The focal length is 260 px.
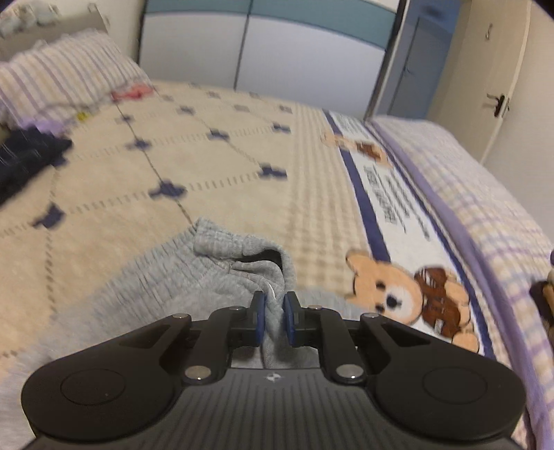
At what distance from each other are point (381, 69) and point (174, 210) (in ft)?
5.19

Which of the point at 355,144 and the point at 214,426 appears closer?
the point at 214,426

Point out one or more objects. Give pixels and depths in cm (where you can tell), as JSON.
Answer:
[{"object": "lilac checked quilt", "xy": [467, 194], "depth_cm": 49.8}, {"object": "ribbed waistband", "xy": [222, 246]}, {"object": "checked pillow", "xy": [59, 87]}]

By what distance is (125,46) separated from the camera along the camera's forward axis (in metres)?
1.16

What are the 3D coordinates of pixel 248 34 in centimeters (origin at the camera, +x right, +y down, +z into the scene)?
(-15.0, -121.7, 121.3)

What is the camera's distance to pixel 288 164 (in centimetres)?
55.1

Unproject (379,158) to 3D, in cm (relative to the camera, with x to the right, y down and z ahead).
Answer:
(32.9, -23.5, 72.5)

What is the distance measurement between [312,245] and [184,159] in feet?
1.04

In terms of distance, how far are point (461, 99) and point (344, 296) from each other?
7.264 feet

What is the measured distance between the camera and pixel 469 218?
44.4 cm

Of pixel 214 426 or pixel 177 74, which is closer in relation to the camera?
pixel 214 426

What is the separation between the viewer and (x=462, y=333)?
0.27m

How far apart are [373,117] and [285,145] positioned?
766 mm

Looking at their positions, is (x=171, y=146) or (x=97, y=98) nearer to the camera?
(x=171, y=146)

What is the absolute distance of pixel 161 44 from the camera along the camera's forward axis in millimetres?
1252

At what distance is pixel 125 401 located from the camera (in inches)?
1.67

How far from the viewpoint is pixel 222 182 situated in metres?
0.44

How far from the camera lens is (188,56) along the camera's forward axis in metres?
1.32
